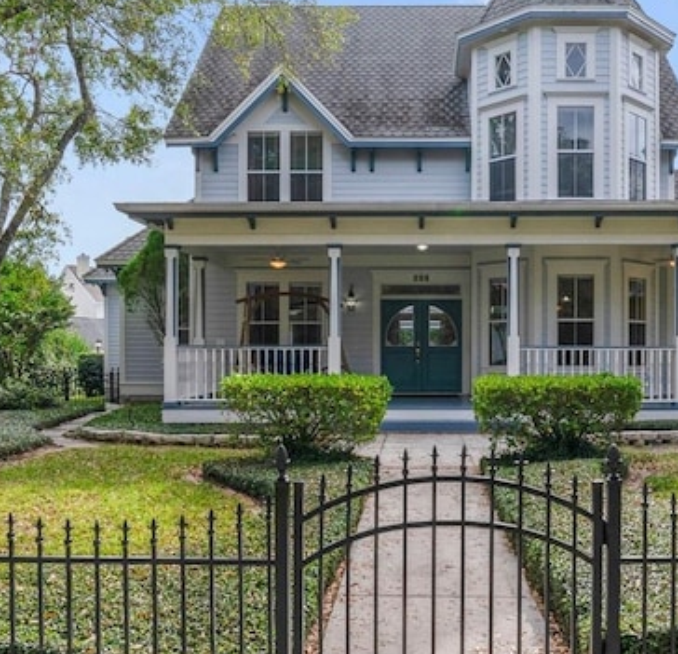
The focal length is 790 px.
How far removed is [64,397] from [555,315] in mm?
13250

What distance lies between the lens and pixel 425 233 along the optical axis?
46.4 feet

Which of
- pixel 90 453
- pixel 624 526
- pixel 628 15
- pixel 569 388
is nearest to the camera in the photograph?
pixel 624 526

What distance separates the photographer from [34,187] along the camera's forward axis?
1716 cm

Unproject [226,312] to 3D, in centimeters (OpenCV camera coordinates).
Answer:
(-251, -35, 1784)

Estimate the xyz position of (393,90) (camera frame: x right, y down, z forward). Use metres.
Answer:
(1.31, -5.58, 18.40)

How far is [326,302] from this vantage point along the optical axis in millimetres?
15869

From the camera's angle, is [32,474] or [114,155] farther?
[114,155]

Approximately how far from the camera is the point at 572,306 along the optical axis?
15795 mm

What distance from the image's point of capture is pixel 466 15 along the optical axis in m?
21.1

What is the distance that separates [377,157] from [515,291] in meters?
5.20

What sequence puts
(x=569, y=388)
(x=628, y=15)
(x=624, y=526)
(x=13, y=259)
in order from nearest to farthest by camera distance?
(x=624, y=526), (x=569, y=388), (x=628, y=15), (x=13, y=259)

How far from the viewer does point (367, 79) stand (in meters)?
18.8

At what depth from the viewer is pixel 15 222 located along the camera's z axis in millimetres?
17669

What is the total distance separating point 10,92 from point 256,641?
629 inches

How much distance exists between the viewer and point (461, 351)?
1721 centimetres

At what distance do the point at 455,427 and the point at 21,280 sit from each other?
14.6 metres

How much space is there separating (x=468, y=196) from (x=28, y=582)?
44.7 feet

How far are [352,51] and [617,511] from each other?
17.7 m

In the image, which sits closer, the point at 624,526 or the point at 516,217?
the point at 624,526

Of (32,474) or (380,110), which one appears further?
(380,110)

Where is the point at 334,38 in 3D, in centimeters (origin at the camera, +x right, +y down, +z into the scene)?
(-8, -547, 1481)

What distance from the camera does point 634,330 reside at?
53.0 feet
